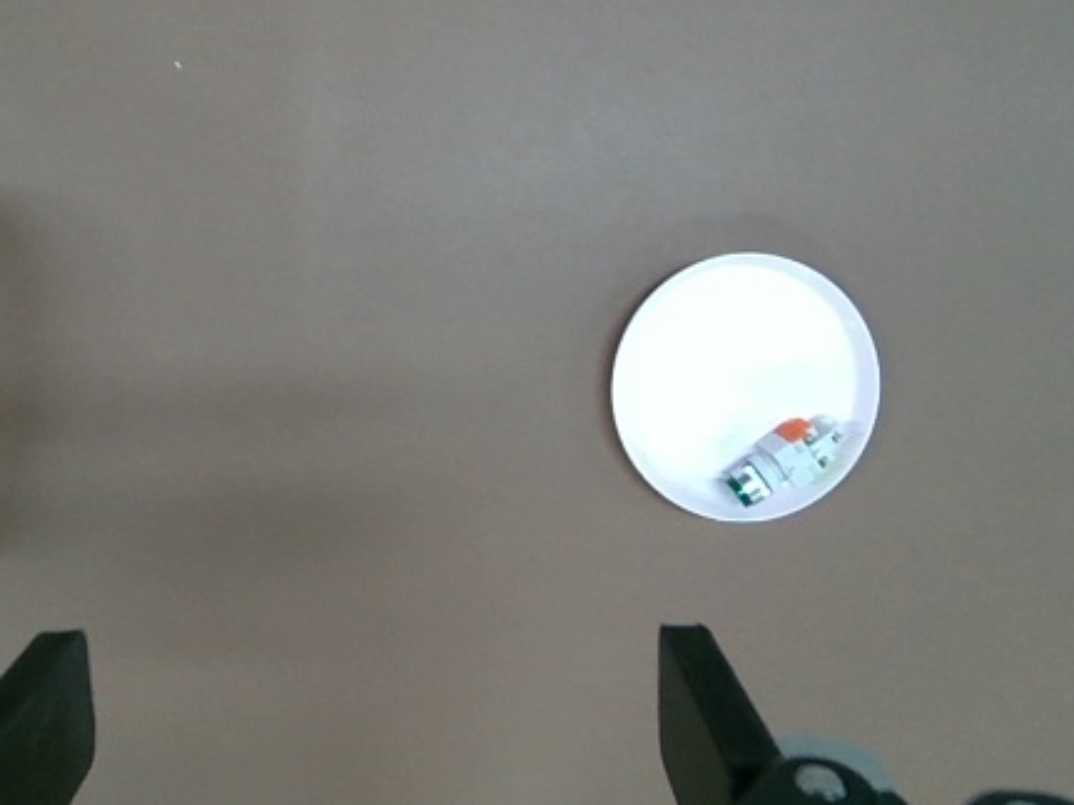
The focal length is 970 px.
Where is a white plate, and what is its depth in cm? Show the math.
Location: (746, 342)
Edges: (611, 388), (878, 388)
Size in the image = 878 − 611 = 267 px
Real size ≈ 18.3 cm
Distance from the camera = focal length × real size ÷ size in the image = 970 × 18.3 ÷ 267 = 66.5 cm
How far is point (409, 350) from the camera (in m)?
0.67
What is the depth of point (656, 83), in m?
0.66
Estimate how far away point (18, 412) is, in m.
0.67
